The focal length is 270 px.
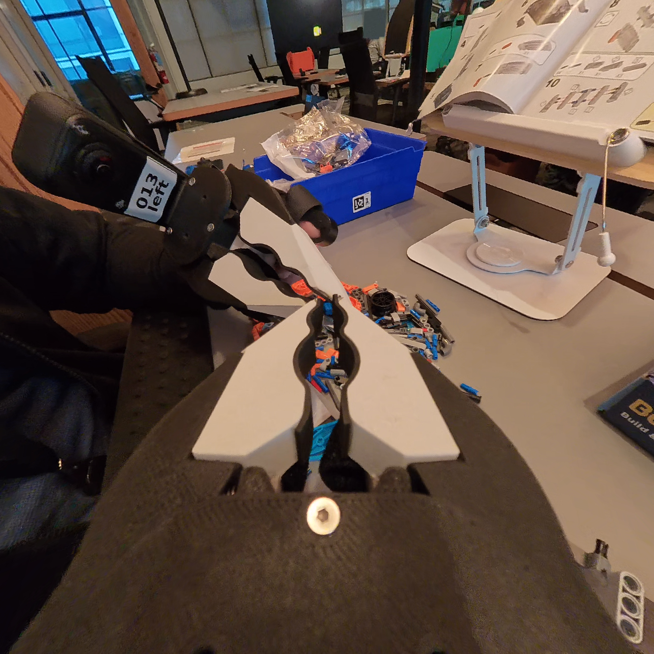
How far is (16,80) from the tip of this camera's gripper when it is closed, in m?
5.360

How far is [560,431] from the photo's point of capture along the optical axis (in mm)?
233

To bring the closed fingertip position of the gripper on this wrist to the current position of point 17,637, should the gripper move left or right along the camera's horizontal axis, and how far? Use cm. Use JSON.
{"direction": "left", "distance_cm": 18.7}

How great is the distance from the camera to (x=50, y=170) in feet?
0.428

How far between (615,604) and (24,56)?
590.8 centimetres

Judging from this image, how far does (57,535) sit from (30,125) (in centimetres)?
26.7

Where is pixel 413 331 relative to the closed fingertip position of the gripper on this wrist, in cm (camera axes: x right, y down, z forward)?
(10.0, 2.0, 16.7)

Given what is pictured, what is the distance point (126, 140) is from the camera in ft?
0.501

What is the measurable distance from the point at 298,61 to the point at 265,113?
4.688 m

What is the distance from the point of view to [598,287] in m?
0.341

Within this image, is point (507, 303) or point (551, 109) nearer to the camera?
point (551, 109)

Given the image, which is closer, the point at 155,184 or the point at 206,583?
the point at 206,583

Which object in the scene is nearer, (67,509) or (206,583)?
(206,583)

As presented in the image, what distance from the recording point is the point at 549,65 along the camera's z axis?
255 millimetres

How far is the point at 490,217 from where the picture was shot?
1.641ft

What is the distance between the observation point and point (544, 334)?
0.994ft

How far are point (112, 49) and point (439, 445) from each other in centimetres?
712.9

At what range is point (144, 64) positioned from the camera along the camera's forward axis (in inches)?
136.63

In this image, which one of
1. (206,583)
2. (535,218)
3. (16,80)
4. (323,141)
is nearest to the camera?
(206,583)

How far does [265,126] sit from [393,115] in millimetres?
1609

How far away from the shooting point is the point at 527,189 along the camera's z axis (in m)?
0.548

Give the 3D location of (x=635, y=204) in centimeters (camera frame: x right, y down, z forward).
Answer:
(166.3, -66.3, 148.1)

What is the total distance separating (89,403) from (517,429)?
0.420 metres

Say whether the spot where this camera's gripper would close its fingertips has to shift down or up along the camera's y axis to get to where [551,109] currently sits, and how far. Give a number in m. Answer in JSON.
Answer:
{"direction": "up", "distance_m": 0.183}

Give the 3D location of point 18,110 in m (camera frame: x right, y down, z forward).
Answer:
(-0.545, -0.384, 0.486)

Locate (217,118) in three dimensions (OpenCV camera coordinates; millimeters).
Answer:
(-621, -1178, 1550)

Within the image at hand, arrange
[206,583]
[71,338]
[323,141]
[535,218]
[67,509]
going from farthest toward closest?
[323,141] > [535,218] > [71,338] > [67,509] > [206,583]
